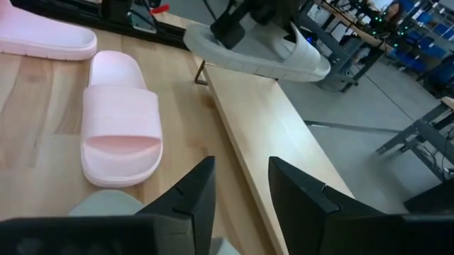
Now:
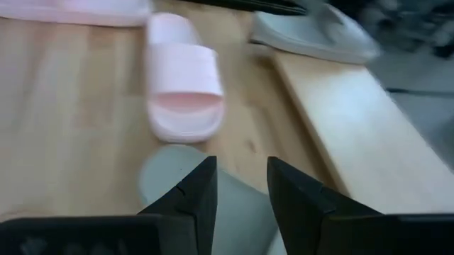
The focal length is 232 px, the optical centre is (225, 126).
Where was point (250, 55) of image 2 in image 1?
[194, 94]
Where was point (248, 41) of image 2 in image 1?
[194, 81]
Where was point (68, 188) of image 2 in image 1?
out of view
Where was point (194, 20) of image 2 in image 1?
[141, 61]
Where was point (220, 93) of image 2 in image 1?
[159, 136]
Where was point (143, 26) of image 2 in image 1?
[88, 61]
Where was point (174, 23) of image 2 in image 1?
[119, 61]
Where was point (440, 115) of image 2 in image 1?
[366, 146]
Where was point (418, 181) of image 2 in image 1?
hidden
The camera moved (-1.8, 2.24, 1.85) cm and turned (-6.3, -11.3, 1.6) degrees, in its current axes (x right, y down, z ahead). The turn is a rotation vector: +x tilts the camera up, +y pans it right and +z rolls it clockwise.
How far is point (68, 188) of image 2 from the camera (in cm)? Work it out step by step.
In image 1: out of view, so can't triangulate
Depth by eye: about 21.5 cm
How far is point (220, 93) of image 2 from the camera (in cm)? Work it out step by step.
In image 1: (159, 136)
Lens distortion: small
Without the rotation = (159, 136) rotated by (6.3, 11.3, -1.6) degrees = (206, 112)
Parallax in y = 112 - 93 = 19 px
Pixels from centre = 112 - 126 = -14 px
Depth = (focal length * move down - pixels from centre * move ahead) / parallax = (232 * 2.24 - (-14) * 1.85) / 19 = (519.68 - (-25.9)) / 19 = 545.58 / 19 = 28.7 cm
